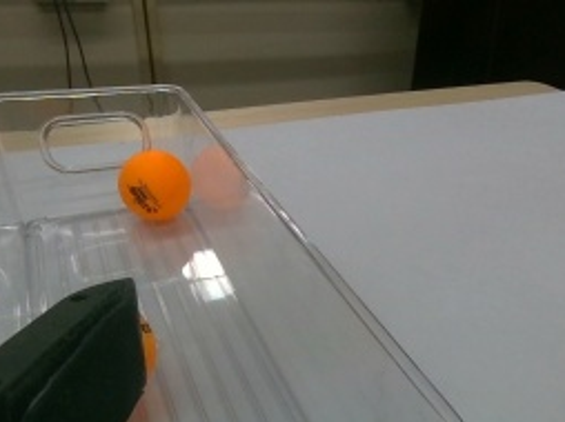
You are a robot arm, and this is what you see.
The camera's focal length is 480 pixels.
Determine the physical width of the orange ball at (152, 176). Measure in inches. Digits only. 1.5
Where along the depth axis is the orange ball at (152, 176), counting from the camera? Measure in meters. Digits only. 0.264
